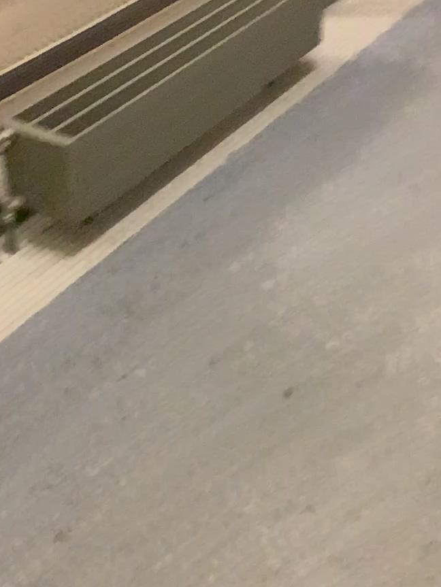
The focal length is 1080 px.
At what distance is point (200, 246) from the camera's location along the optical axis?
2.46 meters

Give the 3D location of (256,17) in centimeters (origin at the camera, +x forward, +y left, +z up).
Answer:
(281, -10, 73)

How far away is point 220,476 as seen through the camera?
1.91m

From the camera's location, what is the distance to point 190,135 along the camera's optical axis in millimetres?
2682

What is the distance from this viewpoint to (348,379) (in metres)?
2.10

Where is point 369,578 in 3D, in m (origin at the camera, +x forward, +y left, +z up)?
(1.72, -0.24, -0.45)

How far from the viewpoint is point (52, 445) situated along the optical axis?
1.97 meters

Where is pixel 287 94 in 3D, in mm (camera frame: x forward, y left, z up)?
(3039, -190, 566)

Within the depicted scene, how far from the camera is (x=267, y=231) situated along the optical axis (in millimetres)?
2504

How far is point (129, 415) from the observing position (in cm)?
203

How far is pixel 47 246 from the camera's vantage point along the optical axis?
2473 millimetres

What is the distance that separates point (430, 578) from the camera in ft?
5.65
